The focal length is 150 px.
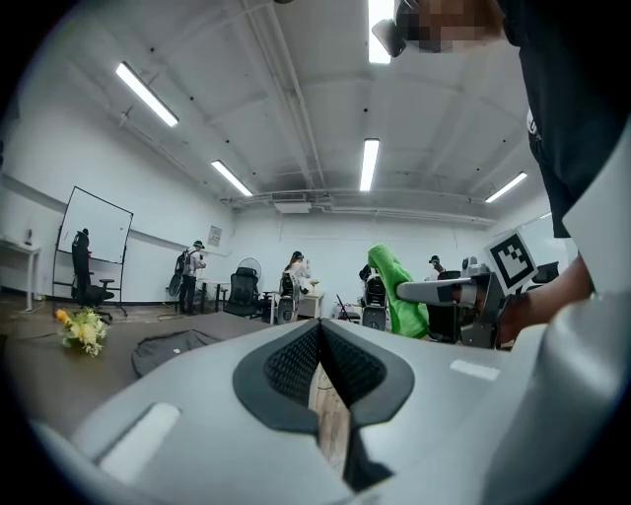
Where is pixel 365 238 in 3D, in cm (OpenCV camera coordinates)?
(124.7, -23.7, 369.0)

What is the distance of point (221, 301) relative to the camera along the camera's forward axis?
3509mm

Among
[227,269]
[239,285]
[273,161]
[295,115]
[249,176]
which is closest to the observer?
[295,115]

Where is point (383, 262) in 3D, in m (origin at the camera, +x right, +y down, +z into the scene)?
(0.094, 0.022, 0.199)

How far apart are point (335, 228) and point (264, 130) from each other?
2.728 metres

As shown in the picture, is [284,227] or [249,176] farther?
[284,227]

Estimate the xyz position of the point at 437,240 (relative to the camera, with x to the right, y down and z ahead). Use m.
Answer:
(3.209, -0.193, 3.324)

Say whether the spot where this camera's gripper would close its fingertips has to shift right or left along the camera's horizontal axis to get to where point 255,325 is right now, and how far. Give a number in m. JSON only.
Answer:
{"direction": "left", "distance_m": 0.374}

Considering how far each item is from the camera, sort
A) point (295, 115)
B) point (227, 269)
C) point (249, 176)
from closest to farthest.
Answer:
point (295, 115), point (249, 176), point (227, 269)

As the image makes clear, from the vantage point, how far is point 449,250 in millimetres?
3209

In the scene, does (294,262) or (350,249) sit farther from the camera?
(350,249)

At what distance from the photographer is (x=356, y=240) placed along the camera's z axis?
371.8 cm

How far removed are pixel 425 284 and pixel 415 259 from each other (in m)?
3.953

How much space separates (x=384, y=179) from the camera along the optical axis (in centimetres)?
327.0

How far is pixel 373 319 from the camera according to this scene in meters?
1.671

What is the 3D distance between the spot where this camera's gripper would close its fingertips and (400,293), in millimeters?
132

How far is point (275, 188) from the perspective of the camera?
3814 millimetres

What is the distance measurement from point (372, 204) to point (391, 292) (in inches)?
154.58

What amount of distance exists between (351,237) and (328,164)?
6.040 feet

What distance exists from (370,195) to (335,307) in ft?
9.742

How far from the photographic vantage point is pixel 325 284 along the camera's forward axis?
3603 mm

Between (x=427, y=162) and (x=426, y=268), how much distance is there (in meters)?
2.514

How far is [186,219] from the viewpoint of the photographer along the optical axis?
2.832 meters

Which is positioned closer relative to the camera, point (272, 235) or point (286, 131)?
point (286, 131)

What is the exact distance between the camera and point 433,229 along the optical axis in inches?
133.77

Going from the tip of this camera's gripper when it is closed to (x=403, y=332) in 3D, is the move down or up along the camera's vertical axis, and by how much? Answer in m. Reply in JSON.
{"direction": "down", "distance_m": 0.060}

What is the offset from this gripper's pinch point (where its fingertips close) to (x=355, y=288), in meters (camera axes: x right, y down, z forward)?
(0.931, 0.937, 3.341)
